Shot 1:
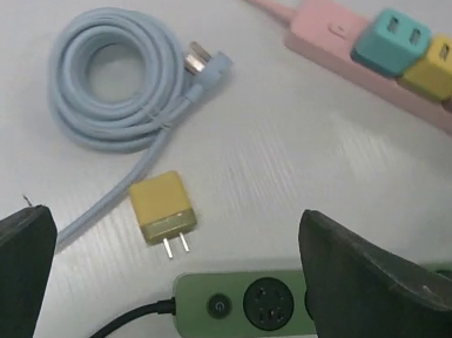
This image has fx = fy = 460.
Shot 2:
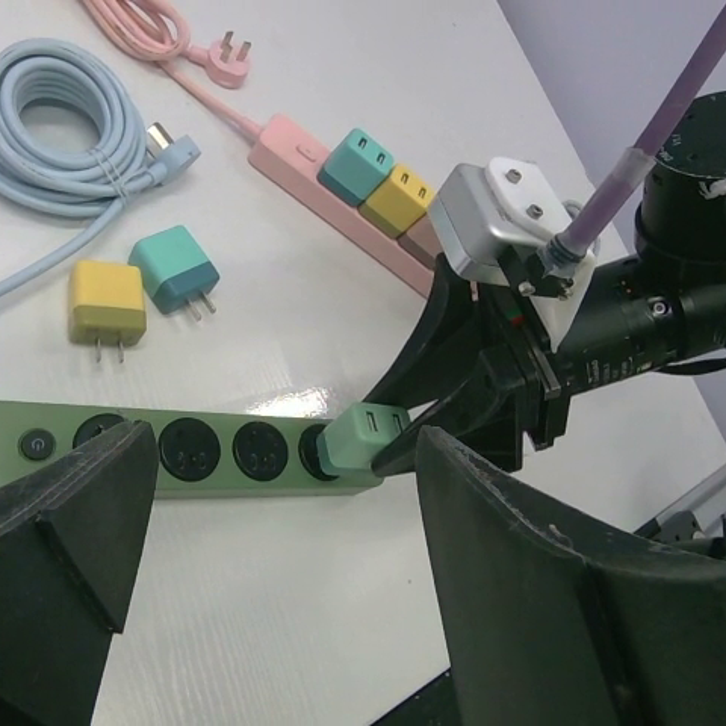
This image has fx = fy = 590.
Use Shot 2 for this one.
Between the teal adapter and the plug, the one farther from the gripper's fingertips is the teal adapter.
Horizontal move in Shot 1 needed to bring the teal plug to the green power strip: left.
